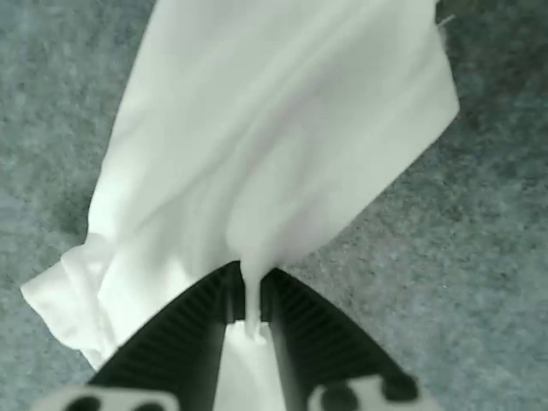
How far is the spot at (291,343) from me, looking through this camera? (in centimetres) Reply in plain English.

In this image, the depth of the spot at (291,343) is roughly 9.7 centimeters.

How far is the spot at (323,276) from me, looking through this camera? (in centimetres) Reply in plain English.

In this image, the depth of the spot at (323,276) is roughly 18.4 centimeters.

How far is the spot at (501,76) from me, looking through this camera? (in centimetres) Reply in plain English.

In this image, the depth of the spot at (501,76) is roughly 14.5 centimeters.

